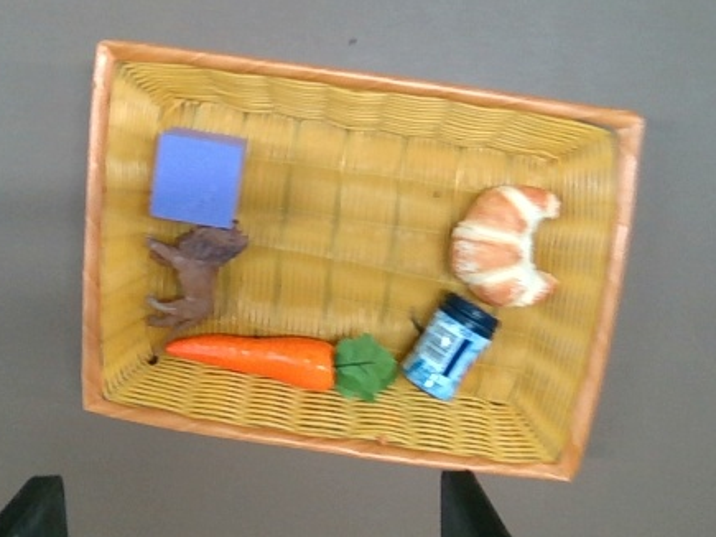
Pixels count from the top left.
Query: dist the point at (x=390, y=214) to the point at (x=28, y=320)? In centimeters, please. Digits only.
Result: 32.2
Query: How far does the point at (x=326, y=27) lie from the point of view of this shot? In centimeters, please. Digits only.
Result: 49.7
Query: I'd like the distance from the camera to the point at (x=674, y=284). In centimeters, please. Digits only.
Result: 55.6
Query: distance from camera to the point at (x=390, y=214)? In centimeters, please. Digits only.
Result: 52.5
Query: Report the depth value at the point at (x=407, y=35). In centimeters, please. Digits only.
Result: 50.2
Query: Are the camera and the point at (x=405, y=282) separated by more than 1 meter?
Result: no
